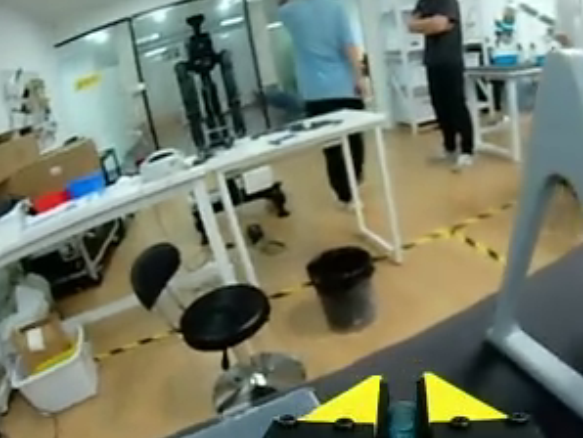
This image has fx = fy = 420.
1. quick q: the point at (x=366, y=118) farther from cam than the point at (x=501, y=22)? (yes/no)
No.
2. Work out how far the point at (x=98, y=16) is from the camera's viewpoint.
Somewhere near 4.76m.
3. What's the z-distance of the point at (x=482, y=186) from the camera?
Looks like 2.65m.
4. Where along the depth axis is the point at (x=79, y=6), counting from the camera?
Maybe 4.45m.
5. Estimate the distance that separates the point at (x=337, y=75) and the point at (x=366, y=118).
Close to 0.88m.
